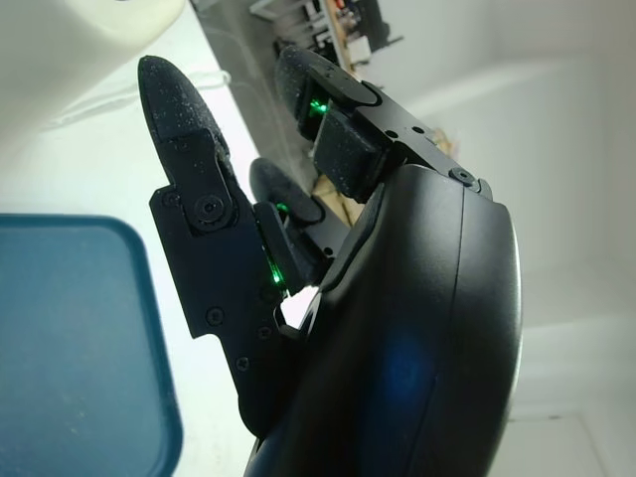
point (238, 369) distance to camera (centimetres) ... 6.8
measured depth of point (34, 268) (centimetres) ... 20.6
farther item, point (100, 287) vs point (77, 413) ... point (100, 287)
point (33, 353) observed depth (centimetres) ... 19.6
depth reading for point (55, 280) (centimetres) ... 21.6
